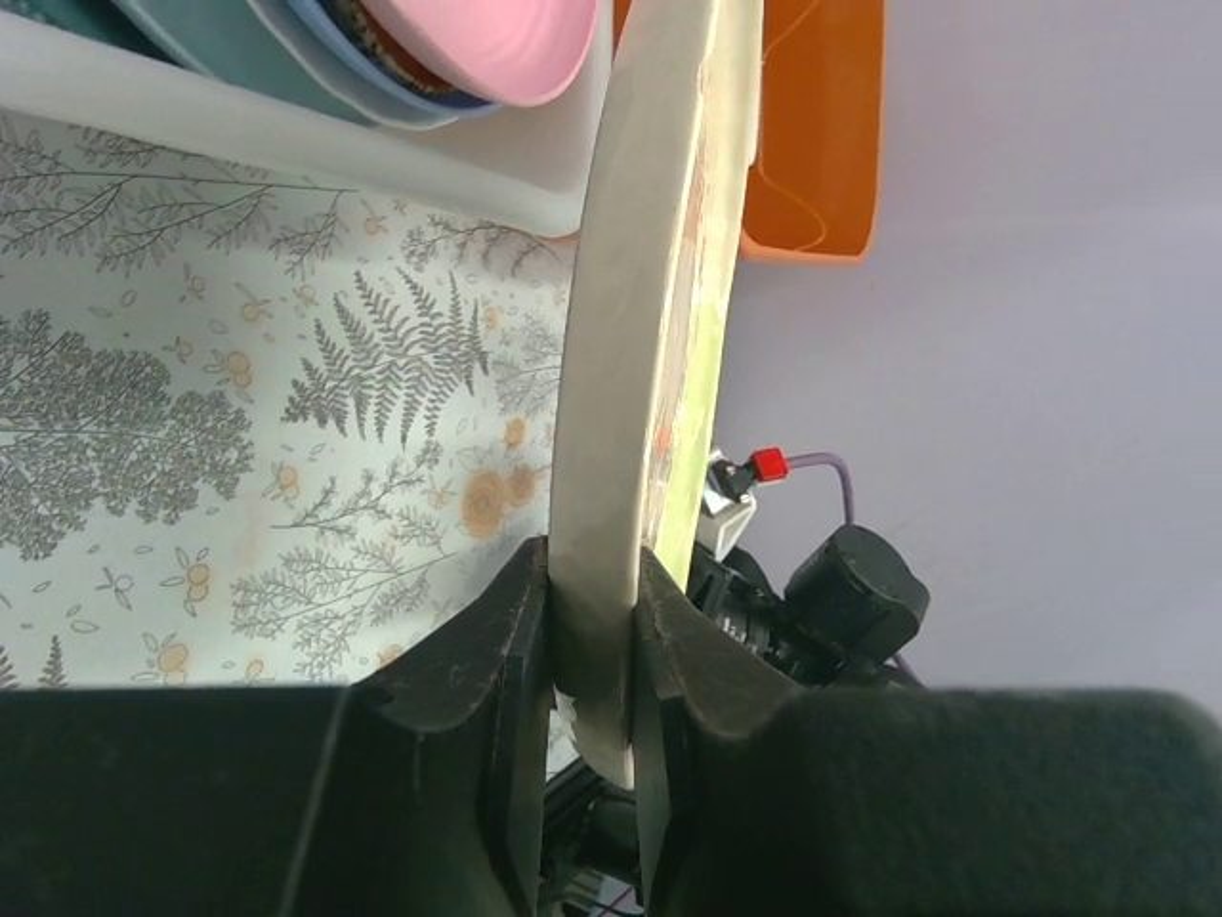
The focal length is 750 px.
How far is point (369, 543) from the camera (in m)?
0.413
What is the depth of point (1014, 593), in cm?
71.0
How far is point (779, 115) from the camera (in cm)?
68.2
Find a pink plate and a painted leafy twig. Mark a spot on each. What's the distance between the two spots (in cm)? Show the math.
Pink plate: pixel (516, 52), depth: about 28.2 cm
Painted leafy twig: pixel (401, 362), depth: about 42.3 cm
Difference across the image: about 12.6 cm
Depth difference = 42.3 - 28.2 = 14.1 cm
Total distance = sqrt(difference across the image^2 + depth difference^2) = sqrt(12.6^2 + 14.1^2) = 18.9 cm
